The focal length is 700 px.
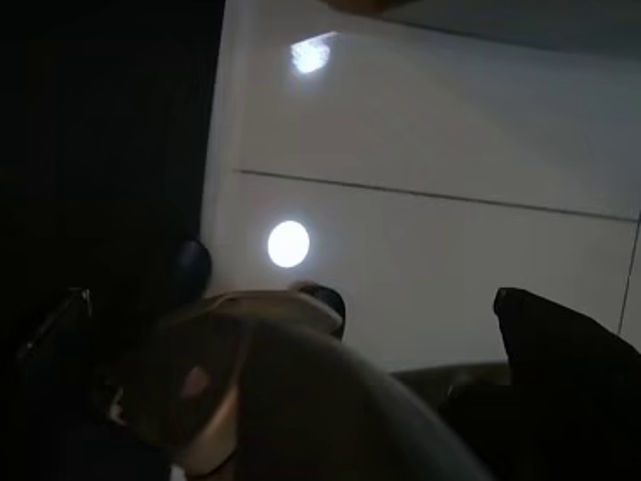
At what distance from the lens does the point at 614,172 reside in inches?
35.73

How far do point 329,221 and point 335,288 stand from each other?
69 millimetres

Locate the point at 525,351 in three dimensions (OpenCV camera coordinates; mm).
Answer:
(30, 17, 107)

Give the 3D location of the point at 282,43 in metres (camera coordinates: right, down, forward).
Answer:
(-0.037, -0.192, 0.681)

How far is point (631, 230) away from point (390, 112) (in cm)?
39.7

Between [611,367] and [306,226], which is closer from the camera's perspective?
[611,367]

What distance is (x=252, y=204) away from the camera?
0.69 metres

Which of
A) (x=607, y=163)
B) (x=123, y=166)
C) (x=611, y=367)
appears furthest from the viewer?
(x=607, y=163)

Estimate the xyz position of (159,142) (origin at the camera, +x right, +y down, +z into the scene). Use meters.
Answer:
(-0.149, -0.090, 0.636)

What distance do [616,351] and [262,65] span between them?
61.4 cm

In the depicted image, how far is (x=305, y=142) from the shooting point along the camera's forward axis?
703mm

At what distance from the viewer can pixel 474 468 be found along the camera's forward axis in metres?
0.10

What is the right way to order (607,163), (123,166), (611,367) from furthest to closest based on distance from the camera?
1. (607,163)
2. (123,166)
3. (611,367)

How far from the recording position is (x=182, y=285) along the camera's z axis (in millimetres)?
655

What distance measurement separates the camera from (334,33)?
0.70 metres

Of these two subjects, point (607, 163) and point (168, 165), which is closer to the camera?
point (168, 165)

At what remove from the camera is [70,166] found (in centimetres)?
60.3

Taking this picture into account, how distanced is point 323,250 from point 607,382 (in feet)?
2.08

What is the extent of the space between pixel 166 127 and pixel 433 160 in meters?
0.29

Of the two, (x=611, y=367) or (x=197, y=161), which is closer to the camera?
(x=611, y=367)

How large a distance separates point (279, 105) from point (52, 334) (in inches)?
24.09

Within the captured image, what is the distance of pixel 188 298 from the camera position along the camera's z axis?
65.7 cm

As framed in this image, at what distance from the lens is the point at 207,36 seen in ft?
2.12
